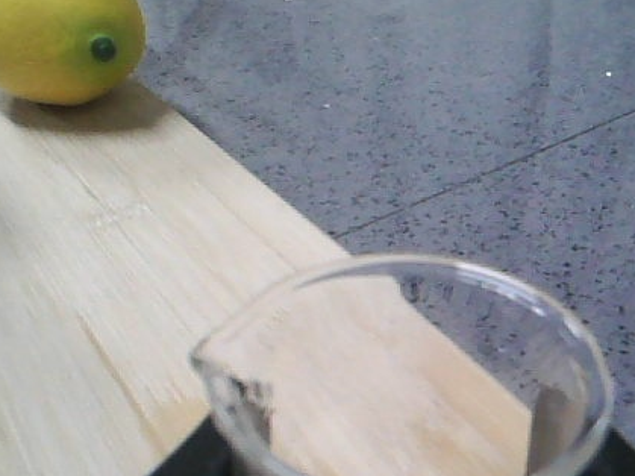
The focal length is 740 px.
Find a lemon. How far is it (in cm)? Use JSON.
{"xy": [43, 15], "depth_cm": 25.6}
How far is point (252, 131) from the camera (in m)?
0.33
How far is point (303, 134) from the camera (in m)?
0.32
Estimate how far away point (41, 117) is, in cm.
29.1
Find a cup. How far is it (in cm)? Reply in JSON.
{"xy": [412, 405], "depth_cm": 12.1}
